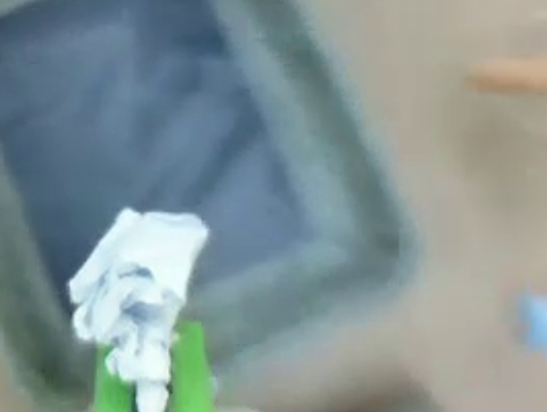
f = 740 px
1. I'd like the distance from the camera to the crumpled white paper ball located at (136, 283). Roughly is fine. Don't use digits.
thirteen centimetres
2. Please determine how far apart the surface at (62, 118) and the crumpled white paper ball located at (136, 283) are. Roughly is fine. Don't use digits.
thirty-four centimetres
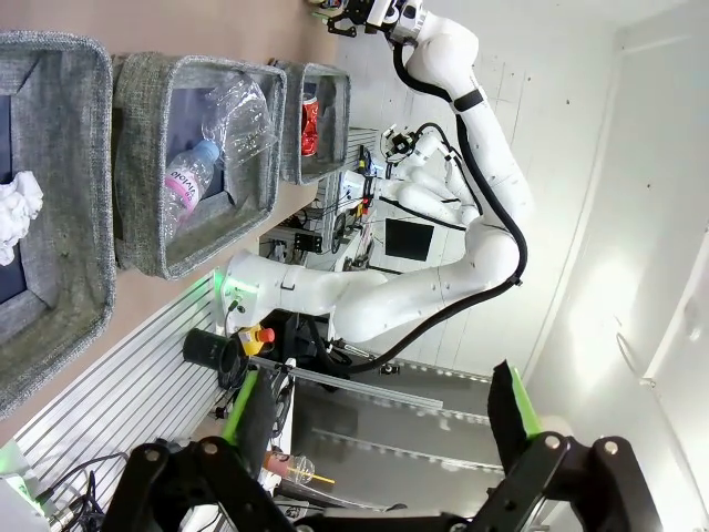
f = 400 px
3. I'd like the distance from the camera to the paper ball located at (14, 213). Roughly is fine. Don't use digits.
twenty-one centimetres
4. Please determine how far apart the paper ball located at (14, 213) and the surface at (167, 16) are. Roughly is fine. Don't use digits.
twenty-eight centimetres
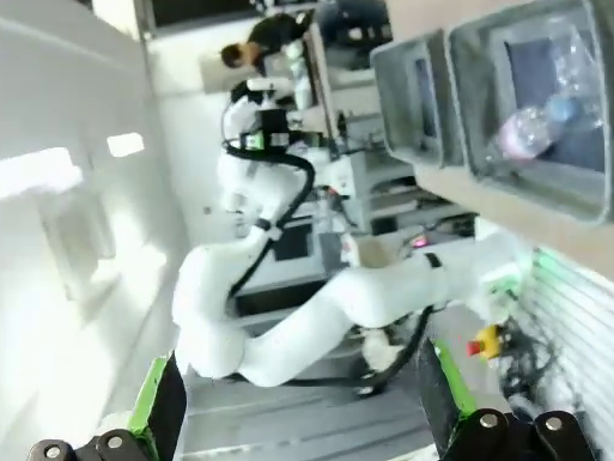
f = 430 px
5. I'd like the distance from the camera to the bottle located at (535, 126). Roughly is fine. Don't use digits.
forty-five centimetres
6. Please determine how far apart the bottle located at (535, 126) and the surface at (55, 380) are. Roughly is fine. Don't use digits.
two hundred forty-eight centimetres
